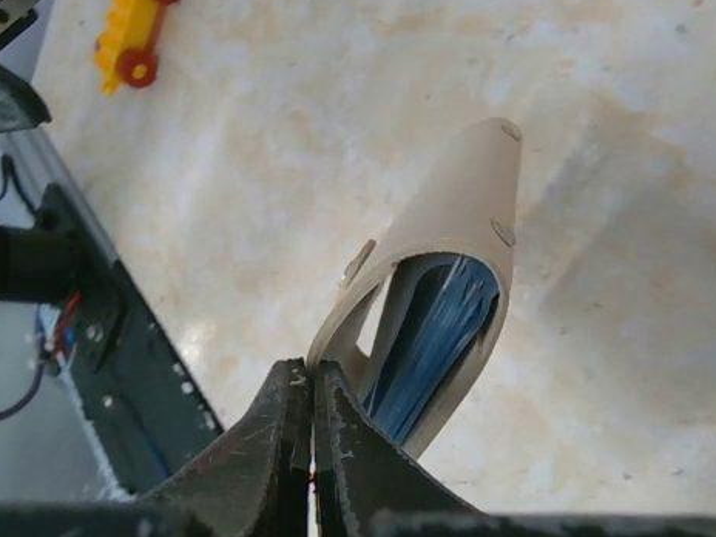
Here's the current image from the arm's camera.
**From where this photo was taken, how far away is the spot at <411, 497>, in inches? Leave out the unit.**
3.0

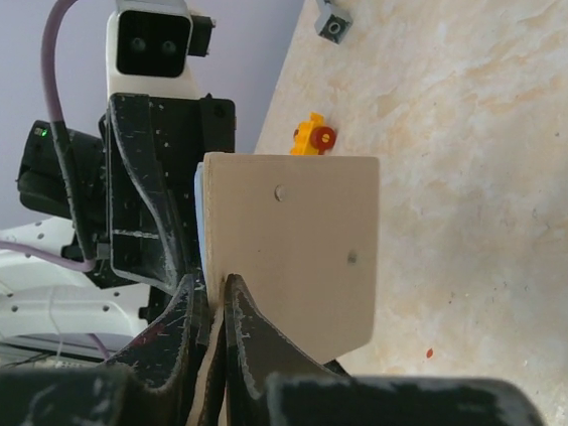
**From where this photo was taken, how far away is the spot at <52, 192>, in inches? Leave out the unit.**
11.7

